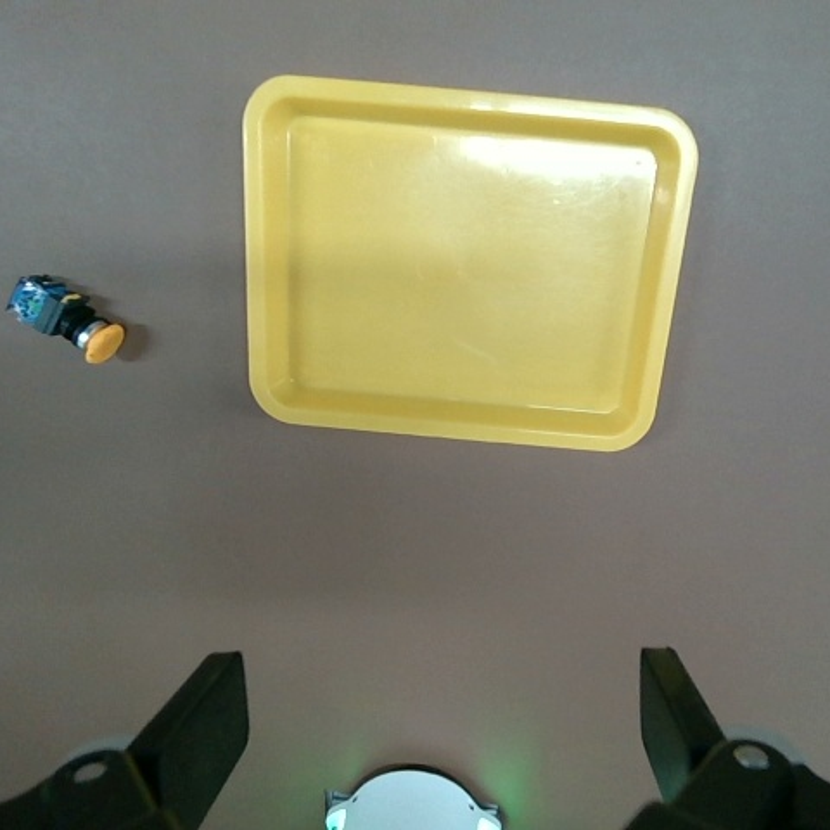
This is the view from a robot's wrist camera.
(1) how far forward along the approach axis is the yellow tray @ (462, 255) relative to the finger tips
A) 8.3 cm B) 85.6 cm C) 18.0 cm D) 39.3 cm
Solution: D
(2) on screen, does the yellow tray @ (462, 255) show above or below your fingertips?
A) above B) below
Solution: A
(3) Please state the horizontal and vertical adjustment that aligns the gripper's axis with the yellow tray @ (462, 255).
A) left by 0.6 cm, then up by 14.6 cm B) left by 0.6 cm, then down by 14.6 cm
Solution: A
